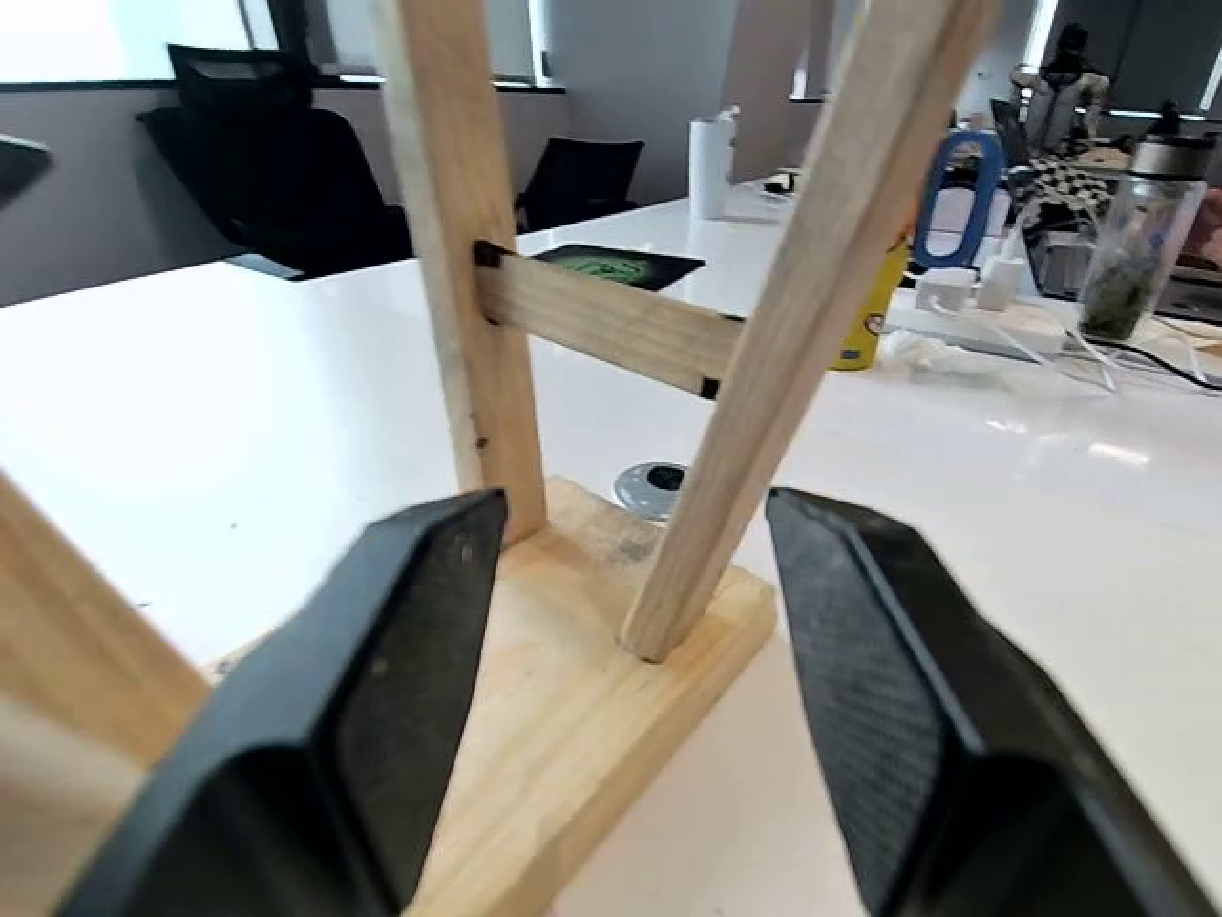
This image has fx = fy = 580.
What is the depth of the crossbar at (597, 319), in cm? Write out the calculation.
Physical size ~ 2.4 cm
Edges: (585, 355), (611, 279)
Apparent size = sqrt((611 - 585)**2 + (355 - 279)**2) = 80 px
Distance = focal length * physical size / apparent size = 580 * 2.4 / 80 = 17.4 cm
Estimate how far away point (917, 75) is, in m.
0.090
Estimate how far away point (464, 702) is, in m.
0.083
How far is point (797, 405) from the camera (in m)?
0.129
